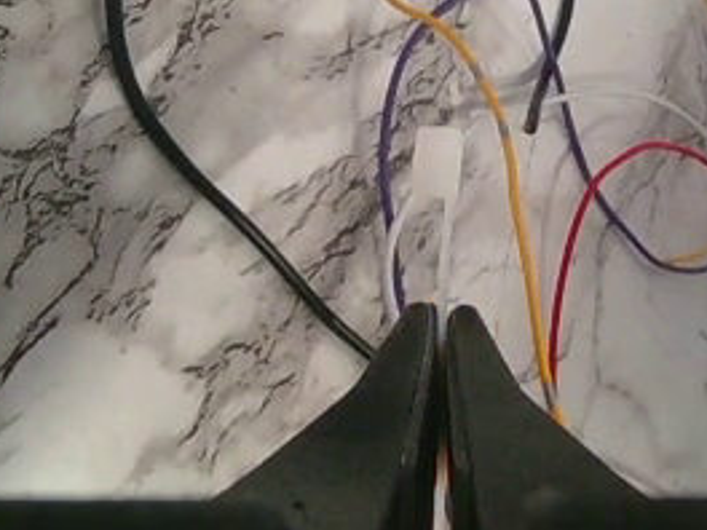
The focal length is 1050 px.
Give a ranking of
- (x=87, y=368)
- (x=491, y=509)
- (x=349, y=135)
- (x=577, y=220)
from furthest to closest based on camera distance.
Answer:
(x=577, y=220) → (x=349, y=135) → (x=87, y=368) → (x=491, y=509)

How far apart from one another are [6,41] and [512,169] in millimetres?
122

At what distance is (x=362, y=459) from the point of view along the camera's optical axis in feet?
0.300

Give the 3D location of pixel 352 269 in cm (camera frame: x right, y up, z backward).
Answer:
(0.0, -0.1, -20.5)

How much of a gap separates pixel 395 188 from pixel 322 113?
0.023 m

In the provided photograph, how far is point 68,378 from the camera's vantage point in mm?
163

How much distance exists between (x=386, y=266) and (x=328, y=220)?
0.057 feet

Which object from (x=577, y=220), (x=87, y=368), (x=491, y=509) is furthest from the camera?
(x=577, y=220)

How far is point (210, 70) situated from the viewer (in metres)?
0.184

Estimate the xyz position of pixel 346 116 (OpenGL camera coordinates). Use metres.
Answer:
(-0.001, 0.029, -0.206)

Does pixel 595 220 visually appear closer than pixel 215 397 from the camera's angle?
No

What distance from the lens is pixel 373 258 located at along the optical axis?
208 millimetres

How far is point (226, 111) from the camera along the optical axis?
0.186 m

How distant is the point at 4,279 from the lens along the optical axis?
157 mm

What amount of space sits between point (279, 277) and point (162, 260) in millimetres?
25

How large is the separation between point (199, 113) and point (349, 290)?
46mm

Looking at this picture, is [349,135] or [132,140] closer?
[132,140]

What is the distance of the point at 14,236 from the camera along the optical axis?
15.8 cm

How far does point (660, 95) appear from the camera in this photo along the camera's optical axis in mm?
293

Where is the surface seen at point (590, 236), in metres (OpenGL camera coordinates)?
(0.060, 0.007, -0.262)

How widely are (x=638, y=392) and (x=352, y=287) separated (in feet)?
0.347

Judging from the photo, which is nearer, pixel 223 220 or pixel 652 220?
pixel 223 220

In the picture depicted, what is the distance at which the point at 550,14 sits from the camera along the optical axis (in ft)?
0.842
